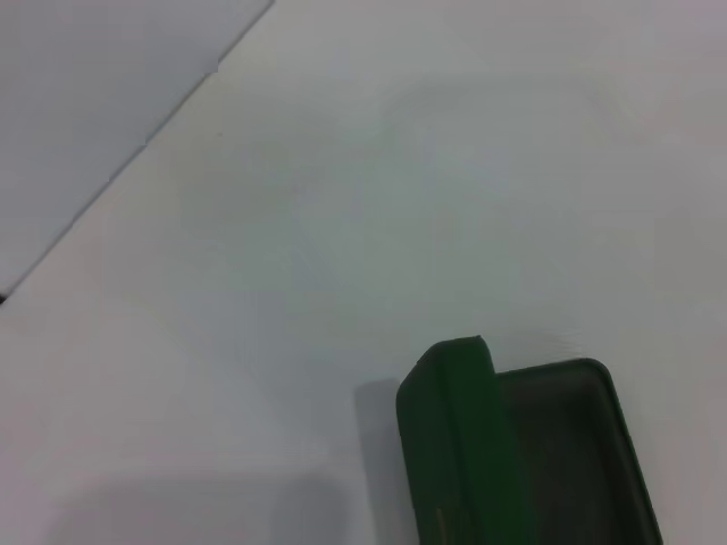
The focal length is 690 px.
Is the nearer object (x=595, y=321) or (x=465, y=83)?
(x=595, y=321)

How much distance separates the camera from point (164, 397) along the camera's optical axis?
286mm

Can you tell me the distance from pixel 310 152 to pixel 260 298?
0.241 feet

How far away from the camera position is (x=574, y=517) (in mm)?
246

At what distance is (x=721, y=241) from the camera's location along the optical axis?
28.5 centimetres

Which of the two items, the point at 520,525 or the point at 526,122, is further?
the point at 526,122

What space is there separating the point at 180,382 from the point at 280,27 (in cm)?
18.1

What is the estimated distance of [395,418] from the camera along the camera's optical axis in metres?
0.27

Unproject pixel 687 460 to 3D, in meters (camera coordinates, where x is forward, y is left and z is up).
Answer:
(0.256, -0.121, -0.068)

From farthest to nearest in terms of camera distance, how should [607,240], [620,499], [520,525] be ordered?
[607,240] > [620,499] > [520,525]

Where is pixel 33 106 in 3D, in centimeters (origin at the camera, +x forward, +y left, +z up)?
(26.2, 12.1, 6.4)

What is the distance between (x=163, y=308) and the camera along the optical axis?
0.987ft

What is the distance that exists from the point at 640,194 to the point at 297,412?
171 mm

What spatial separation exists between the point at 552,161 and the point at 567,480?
0.448 ft

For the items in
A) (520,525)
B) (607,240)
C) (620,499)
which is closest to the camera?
(520,525)

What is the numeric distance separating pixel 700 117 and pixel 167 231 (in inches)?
9.50

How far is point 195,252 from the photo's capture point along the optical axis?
1.012ft

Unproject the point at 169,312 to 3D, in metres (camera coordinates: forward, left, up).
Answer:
(0.300, 0.080, -0.016)

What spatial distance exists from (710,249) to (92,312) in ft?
0.86

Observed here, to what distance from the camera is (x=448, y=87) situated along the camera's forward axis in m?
0.33

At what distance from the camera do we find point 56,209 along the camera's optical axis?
0.30 m

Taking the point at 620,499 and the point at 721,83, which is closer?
the point at 620,499

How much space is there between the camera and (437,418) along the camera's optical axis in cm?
20.4
